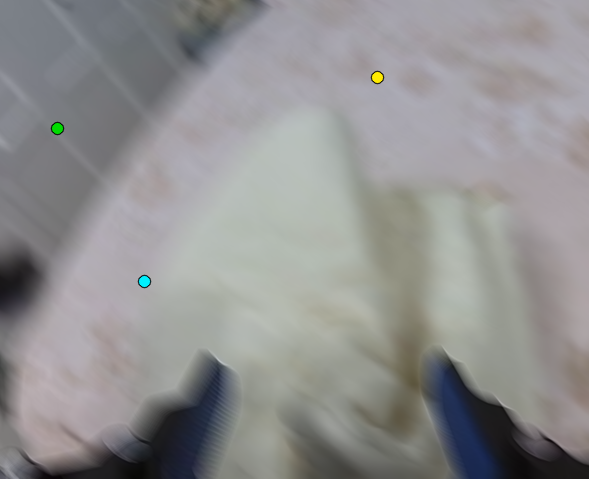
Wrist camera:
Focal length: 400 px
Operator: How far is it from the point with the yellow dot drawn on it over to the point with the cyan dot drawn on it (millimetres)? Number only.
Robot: 453
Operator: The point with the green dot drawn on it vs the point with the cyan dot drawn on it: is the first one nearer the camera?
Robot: Nope
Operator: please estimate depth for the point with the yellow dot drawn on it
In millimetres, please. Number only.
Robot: 567
